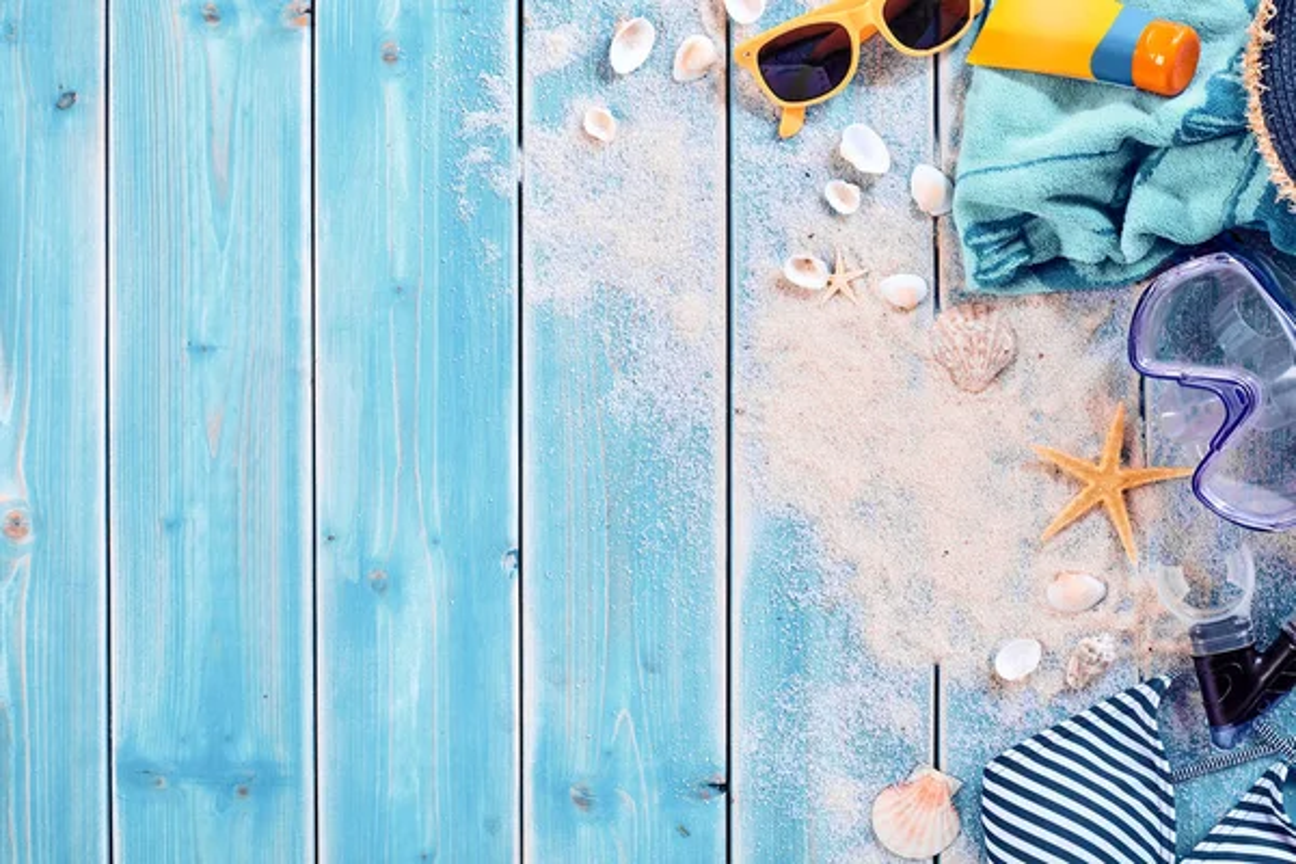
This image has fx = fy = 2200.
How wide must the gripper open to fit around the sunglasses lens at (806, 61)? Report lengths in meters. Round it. 0.05 meters
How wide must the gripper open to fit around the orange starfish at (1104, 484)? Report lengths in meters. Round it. 0.09 meters
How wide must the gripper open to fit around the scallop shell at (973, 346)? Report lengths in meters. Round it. 0.05 meters
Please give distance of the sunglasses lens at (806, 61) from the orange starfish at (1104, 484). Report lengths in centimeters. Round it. 30 centimeters
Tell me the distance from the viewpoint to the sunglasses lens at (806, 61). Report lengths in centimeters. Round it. 125 centimeters
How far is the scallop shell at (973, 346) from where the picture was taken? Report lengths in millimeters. 1253 millimeters
